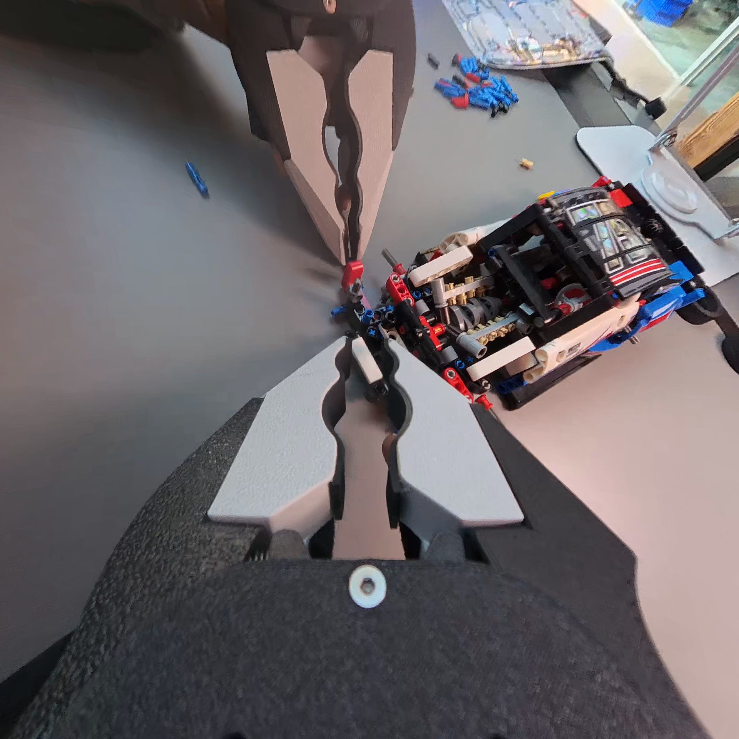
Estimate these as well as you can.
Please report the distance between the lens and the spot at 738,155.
Somewhere near 132.9 centimetres.
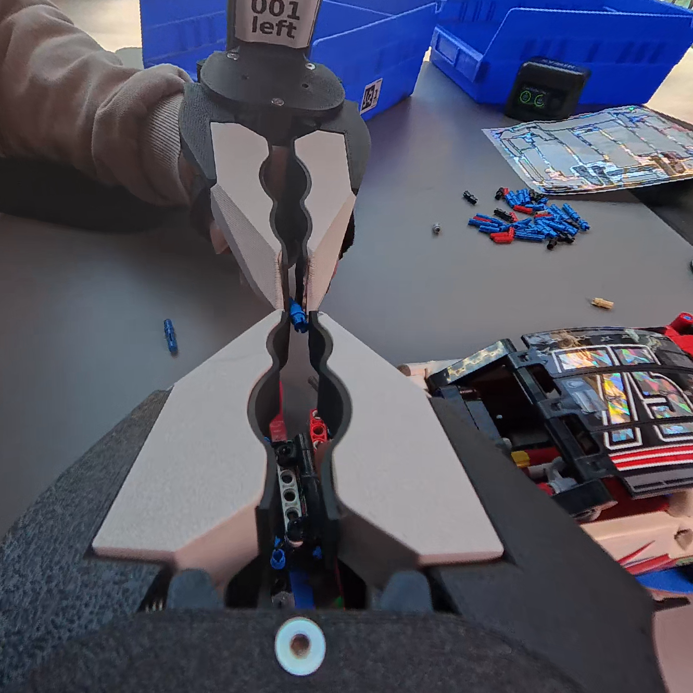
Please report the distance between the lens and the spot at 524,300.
Somewhere near 31.9 centimetres.
